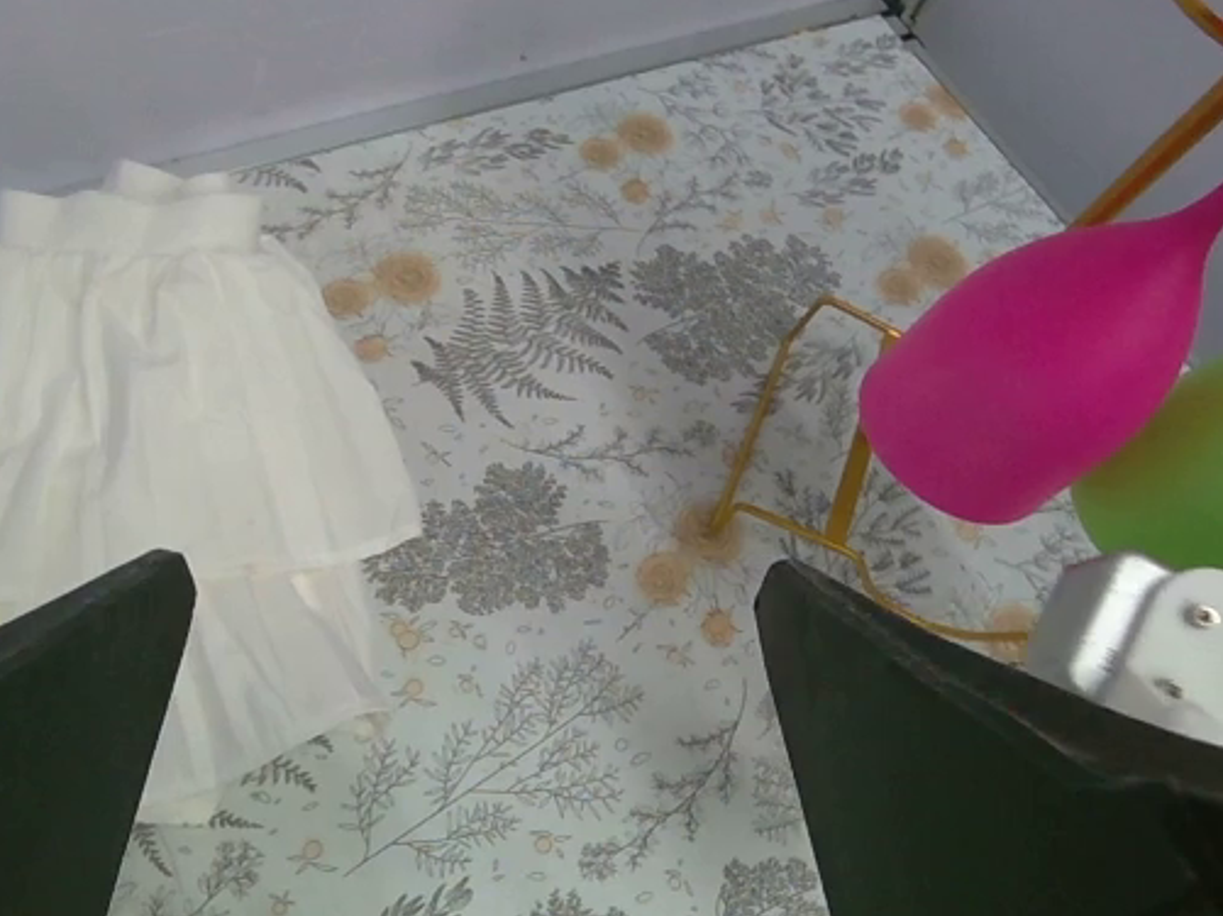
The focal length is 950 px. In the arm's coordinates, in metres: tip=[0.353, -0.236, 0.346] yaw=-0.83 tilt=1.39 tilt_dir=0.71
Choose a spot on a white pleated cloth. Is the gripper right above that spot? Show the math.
White pleated cloth: pixel (125, 379)
Where the gripper would land: (373, 852)
Gap right in the picture ~ -0.135 m
Gap up in the picture ~ 0.208 m
Picture right, in the arm's axes = (cos(yaw), sin(yaw)) = (cos(-0.83), sin(-0.83)) = (0.675, -0.738)
Picture up, in the arm's axes = (-sin(yaw), cos(yaw)) = (0.738, 0.675)
Move = gap right * picture right + gap up * picture up = -0.135 * (0.675, -0.738) + 0.208 * (0.738, 0.675) = (0.062, 0.240) m
Goal = tip + move = (0.353, -0.236) + (0.062, 0.240) = (0.415, 0.004) m
Distance to move = sqrt(0.062**2 + 0.240**2) = 0.248 m
Lined up (within 0.02 m)? 0.248 >= 0.02, so no
